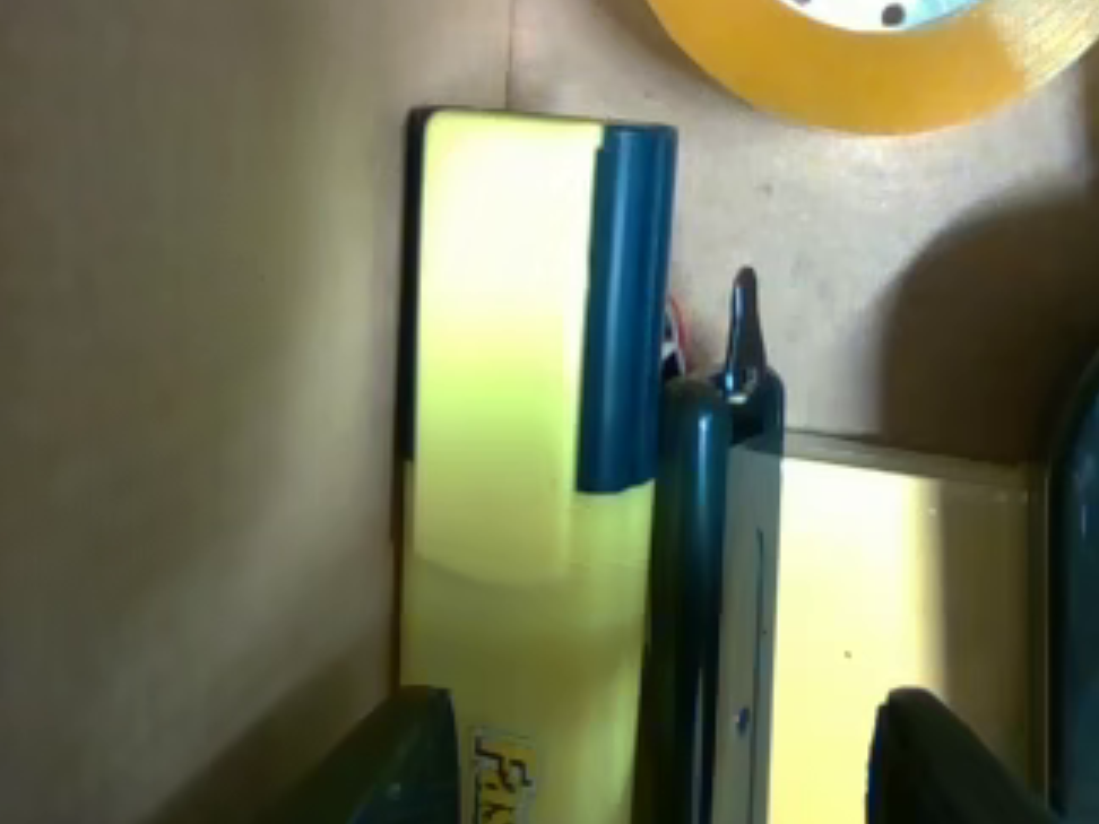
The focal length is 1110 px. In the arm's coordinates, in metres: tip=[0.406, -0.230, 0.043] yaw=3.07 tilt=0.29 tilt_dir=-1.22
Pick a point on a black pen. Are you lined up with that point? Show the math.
Black pen: pixel (700, 561)
Where the gripper would land: (665, 660)
Error right in the image ~ 0.003 m
Error up in the image ~ 0.010 m
Image right, in the arm's axes = (cos(yaw), sin(yaw)) = (cos(3.07), sin(3.07)) = (-0.997, 0.072)
Image up, in the arm's axes = (-sin(yaw), cos(yaw)) = (-0.072, -0.997)
Move = error right * image right + error up * image up = 0.003 * (-0.997, 0.072) + 0.010 * (-0.072, -0.997) = (-0.004, -0.010) m
Target = tip + move = (0.406, -0.230) + (-0.004, -0.010) = (0.402, -0.240) m
Length of the move = sqrt((-0.004)**2 + (-0.010)**2) = 0.011 m
Lined up (within 0.02 m)? 0.011 < 0.02, so yes
